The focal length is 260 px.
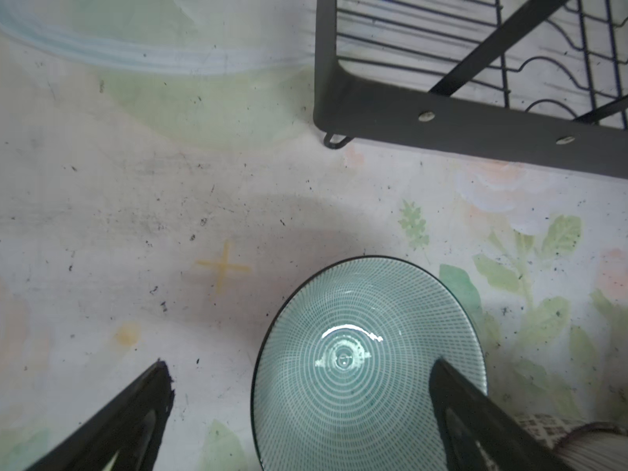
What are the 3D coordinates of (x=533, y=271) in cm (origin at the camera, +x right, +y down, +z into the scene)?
(17.8, 2.7, 22.5)

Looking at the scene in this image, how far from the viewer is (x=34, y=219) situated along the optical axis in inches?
5.63

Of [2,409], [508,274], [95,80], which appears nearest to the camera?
[2,409]

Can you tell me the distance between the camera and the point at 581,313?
0.762 feet

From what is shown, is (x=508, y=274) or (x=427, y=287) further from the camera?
(x=508, y=274)

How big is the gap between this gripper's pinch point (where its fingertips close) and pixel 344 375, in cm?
8.1

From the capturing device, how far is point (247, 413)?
0.528 feet

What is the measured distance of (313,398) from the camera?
157mm

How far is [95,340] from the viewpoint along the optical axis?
0.144 m

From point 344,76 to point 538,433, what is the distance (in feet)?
0.660

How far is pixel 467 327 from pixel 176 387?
6.41 inches

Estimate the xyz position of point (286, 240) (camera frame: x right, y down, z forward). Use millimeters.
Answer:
(-19, 3, 178)

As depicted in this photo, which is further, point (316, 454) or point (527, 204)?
point (527, 204)

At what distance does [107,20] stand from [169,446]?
251 millimetres

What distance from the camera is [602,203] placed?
25.4 centimetres

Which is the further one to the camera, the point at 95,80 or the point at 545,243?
the point at 545,243

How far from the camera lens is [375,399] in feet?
0.535

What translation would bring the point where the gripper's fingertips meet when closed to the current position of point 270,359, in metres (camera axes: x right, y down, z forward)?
(-0.015, 0.007, 0.030)

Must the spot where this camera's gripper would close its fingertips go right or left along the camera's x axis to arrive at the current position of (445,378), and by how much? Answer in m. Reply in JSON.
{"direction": "right", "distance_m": 0.049}

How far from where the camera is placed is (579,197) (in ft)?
0.812

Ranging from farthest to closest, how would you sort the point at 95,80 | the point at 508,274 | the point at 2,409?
the point at 508,274 → the point at 95,80 → the point at 2,409

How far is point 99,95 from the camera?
0.158 metres

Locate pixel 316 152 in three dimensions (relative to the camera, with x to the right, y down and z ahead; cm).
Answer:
(0.1, -5.7, 19.0)

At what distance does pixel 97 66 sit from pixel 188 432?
21.8 centimetres

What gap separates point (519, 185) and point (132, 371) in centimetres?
31.1

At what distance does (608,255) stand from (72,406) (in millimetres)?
411

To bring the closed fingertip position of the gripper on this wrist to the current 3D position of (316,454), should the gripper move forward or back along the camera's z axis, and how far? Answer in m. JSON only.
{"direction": "forward", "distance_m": 0.044}
